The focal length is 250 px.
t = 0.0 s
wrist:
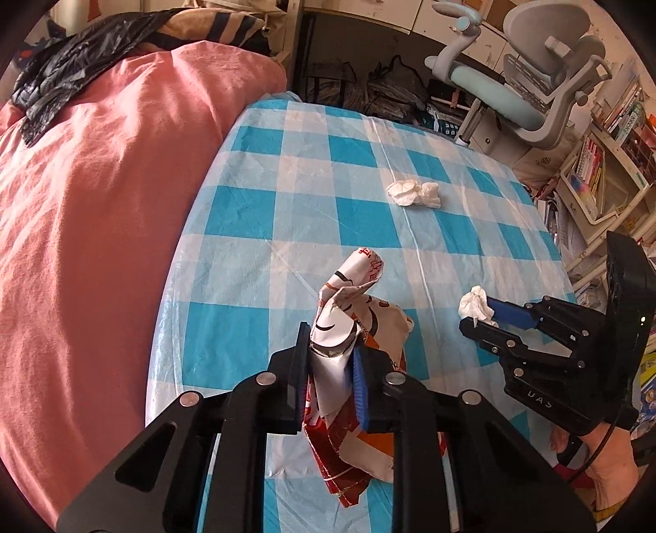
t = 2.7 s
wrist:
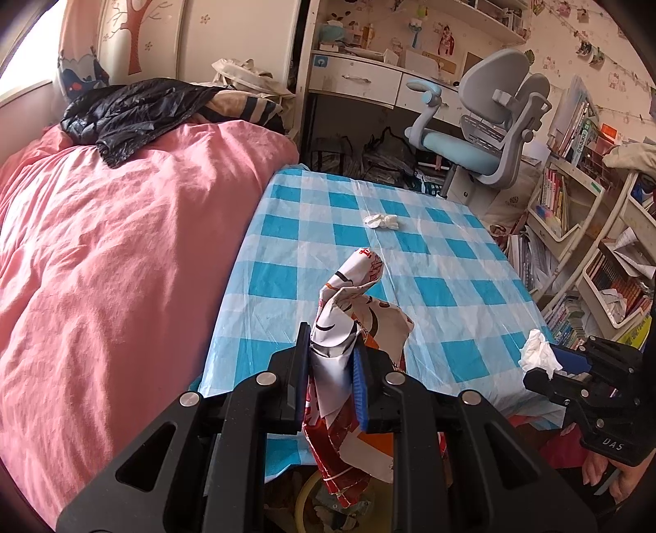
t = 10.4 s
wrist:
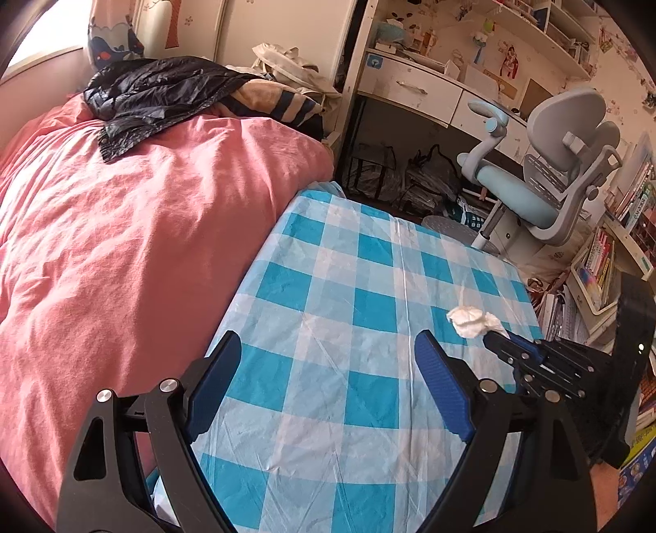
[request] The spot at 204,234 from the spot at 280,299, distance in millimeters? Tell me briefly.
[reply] Around 117 millimeters, point to point.
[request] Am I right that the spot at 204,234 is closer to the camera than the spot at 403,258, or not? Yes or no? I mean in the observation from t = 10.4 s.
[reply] Yes
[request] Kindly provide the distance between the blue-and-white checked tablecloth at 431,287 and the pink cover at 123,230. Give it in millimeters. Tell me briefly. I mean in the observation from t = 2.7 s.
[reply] Somewhere around 416 millimeters.
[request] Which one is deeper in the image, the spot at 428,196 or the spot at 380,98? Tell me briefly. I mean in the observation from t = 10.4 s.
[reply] The more distant is the spot at 428,196.
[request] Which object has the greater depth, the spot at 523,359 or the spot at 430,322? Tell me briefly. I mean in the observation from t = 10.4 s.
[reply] My answer is the spot at 430,322.
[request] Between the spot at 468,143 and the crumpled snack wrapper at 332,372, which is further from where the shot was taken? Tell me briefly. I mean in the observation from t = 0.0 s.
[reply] I'd go with the spot at 468,143.
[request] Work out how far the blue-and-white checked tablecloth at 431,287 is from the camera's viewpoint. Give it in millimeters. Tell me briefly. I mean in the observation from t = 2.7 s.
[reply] I'd say 337 millimeters.
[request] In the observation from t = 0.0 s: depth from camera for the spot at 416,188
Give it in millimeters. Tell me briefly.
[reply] Roughly 237 millimeters from the viewpoint.
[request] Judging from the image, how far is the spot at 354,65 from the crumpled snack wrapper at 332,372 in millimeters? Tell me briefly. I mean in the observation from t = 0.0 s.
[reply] It comes to 1571 millimeters.
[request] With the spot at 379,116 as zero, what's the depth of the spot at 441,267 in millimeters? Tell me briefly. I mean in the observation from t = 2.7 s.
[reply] Looks like -1072 millimeters.
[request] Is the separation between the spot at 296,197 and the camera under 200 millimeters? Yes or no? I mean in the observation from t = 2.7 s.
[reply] No
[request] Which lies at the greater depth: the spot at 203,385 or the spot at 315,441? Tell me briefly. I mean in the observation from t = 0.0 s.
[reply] I think the spot at 203,385.
